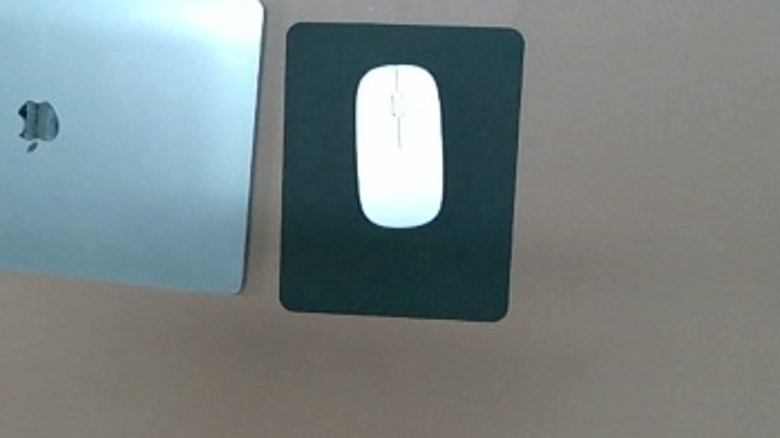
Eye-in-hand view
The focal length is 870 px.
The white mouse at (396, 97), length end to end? Probably 11.3 cm.
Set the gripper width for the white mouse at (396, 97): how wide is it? 5.9 cm or so.
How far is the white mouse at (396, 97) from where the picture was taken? Roughly 60.0 cm from the viewpoint.
